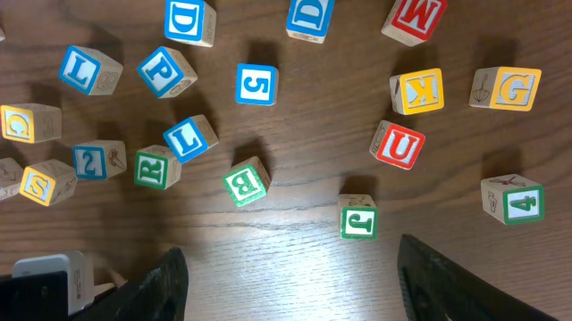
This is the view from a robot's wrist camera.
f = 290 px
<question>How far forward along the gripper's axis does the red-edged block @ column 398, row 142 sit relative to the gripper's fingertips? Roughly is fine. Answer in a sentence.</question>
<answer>The remaining forward travel before the fingers are even with the red-edged block @ column 398, row 142 is 14 cm.</answer>
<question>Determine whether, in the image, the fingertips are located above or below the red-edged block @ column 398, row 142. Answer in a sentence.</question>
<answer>The fingertips appear below the red-edged block @ column 398, row 142 in the image.</answer>
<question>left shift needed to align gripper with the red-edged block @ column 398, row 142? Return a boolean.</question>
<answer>false</answer>
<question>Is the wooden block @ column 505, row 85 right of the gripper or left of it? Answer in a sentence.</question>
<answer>To bring the tool in line with the wooden block @ column 505, row 85, nudge it right.</answer>
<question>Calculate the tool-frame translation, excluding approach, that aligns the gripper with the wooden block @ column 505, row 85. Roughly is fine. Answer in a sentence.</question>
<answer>The sideways and vertical offset from the gripper's axis to the wooden block @ column 505, row 85 is 16 cm right and 3 cm up.</answer>
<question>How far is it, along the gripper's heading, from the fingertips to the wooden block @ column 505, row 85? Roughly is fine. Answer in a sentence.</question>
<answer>The approach depth from the fingertips to the wooden block @ column 505, row 85 is about 14 cm.</answer>
